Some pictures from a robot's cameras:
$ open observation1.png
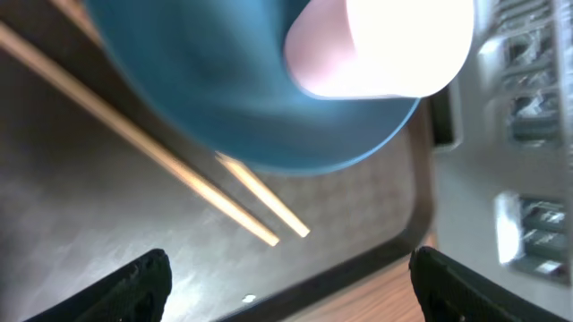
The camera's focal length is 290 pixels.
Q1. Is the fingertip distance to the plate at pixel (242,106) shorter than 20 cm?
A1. Yes

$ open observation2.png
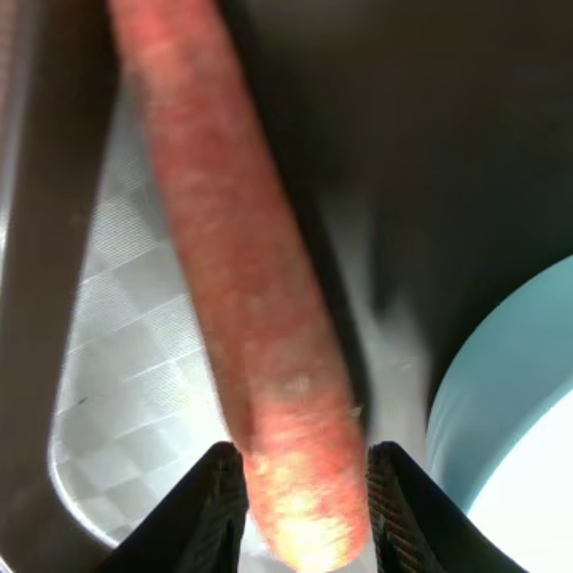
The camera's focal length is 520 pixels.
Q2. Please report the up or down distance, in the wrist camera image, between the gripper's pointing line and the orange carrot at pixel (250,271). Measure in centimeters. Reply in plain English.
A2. I'd say 3.6 cm up.

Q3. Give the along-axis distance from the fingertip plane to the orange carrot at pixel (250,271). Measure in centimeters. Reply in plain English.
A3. 0.9 cm or so.

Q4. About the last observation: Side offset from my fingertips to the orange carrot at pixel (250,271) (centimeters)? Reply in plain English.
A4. It comes to 0.8 cm left.

